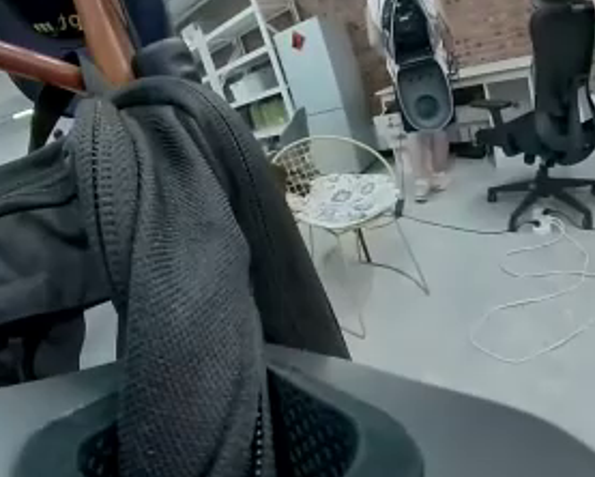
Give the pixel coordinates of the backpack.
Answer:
(7, 246)

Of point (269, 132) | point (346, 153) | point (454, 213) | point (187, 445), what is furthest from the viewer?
point (269, 132)

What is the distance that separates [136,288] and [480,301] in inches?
59.43

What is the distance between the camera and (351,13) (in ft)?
8.919

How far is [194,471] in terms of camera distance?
2.80 inches

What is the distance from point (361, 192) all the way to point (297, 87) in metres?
1.898

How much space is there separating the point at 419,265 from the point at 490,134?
2.513 ft

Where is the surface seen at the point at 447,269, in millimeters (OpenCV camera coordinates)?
(736, 162, 1581)

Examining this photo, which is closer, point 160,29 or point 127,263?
point 127,263

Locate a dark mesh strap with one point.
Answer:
(177,291)

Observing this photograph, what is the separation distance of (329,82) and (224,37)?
4.981ft

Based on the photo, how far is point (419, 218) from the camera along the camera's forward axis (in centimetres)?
211.3

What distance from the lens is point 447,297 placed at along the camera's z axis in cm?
141.4

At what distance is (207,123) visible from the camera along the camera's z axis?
0.098m

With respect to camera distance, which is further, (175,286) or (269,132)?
(269,132)

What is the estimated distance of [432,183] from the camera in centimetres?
235.0

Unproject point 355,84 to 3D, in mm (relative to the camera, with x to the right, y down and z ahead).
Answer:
(593, -1438, 2894)

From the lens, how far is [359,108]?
2963 millimetres

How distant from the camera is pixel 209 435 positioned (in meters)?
0.075
